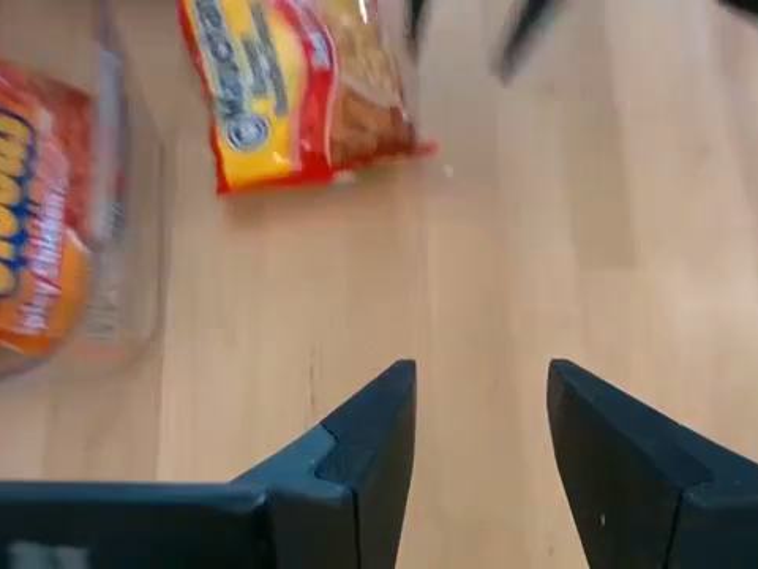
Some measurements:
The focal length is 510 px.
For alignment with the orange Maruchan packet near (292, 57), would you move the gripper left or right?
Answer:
Left
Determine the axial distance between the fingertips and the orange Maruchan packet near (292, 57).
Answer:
8.0 inches
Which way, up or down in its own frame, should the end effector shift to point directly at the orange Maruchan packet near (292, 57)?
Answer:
Up
